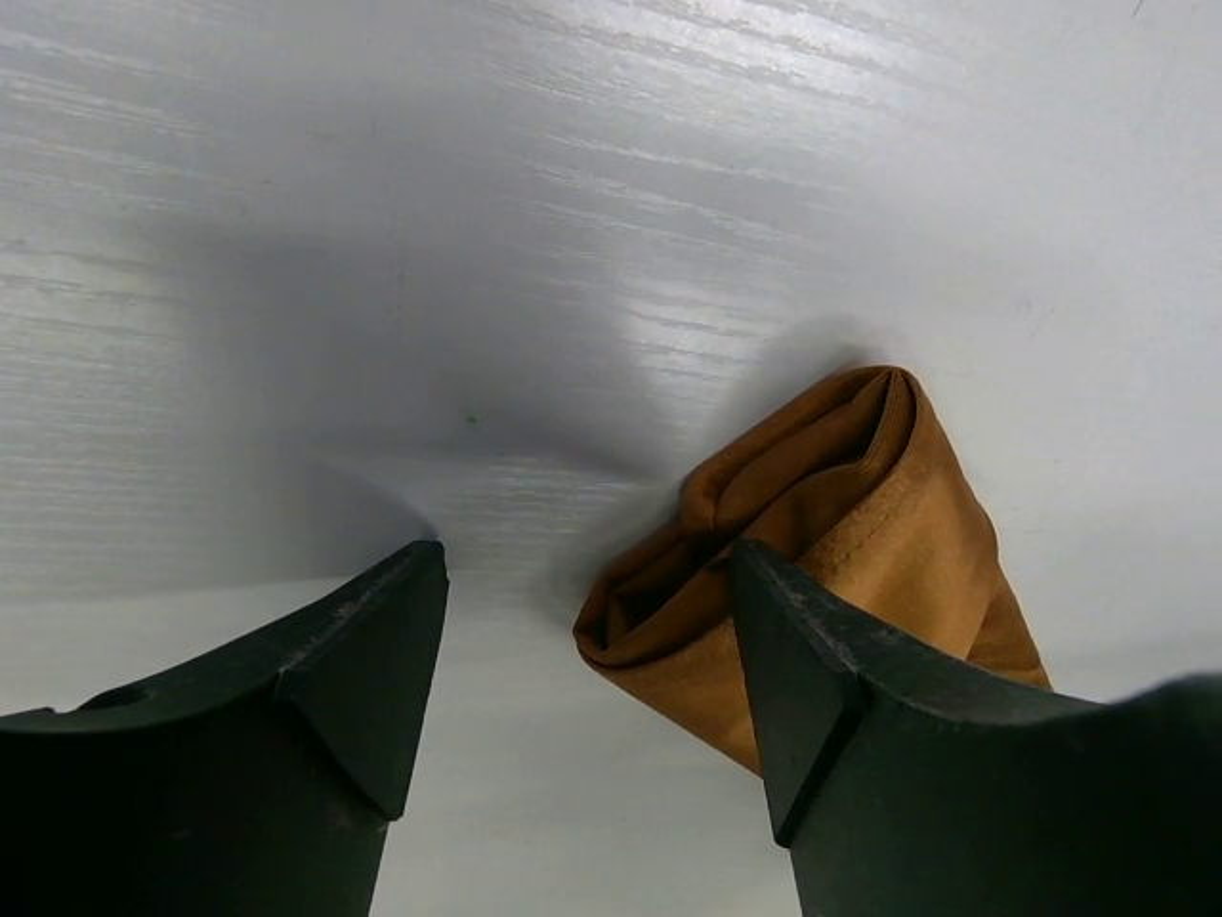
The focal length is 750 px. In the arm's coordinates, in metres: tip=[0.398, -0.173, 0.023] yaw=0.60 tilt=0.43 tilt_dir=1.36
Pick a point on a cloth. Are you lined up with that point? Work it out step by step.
Cloth: pixel (846, 482)
Where the gripper would land: (572, 519)
Offset right in the image: about 0.052 m
Offset up in the image: about 0.010 m
Image right, in the arm's axes = (cos(yaw), sin(yaw)) = (cos(0.60), sin(0.60)) = (0.825, 0.565)
Image up, in the arm's axes = (-sin(yaw), cos(yaw)) = (-0.565, 0.825)
Move = offset right * image right + offset up * image up = 0.052 * (0.825, 0.565) + 0.010 * (-0.565, 0.825) = (0.037, 0.038) m
Goal = tip + move = (0.398, -0.173) + (0.037, 0.038) = (0.435, -0.135) m
Distance to move = sqrt(0.037^2 + 0.038^2) = 0.053 m
Lined up (within 0.02 m)? 0.053 >= 0.02, so no
